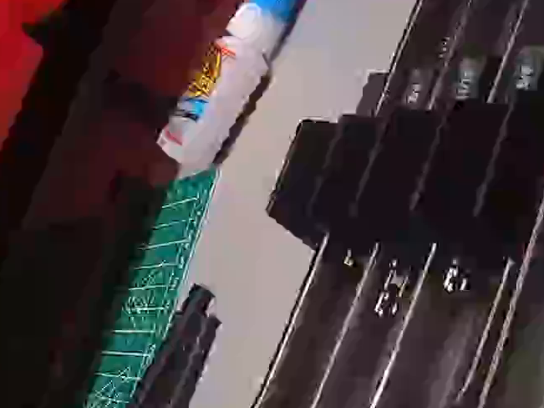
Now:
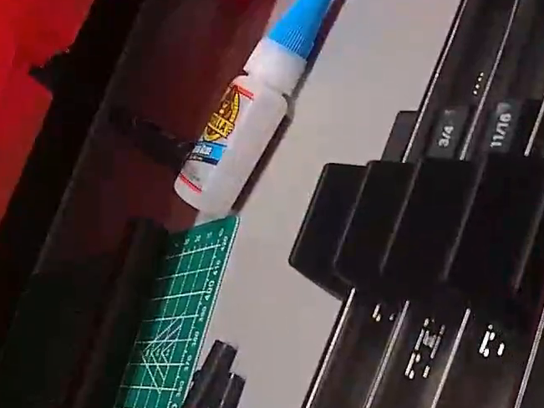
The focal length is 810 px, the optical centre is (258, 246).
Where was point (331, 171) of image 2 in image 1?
[306, 127]
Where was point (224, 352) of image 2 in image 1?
[201, 296]
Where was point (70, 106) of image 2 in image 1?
[59, 64]
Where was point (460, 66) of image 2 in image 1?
[427, 29]
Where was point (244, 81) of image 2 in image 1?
[226, 41]
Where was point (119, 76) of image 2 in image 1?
[108, 39]
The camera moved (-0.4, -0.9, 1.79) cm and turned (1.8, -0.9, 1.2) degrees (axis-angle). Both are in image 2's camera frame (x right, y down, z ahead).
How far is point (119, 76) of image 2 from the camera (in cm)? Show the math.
Match in image 1: (108, 39)
Lens distortion: small
With the camera's turn undone = (108, 39) rotated by (-1.8, 0.9, -1.2) degrees = (118, 69)
Disparity in y = 69 − 76 = -7 px, too small to triangulate
Estimated depth ≈ 54.8 cm
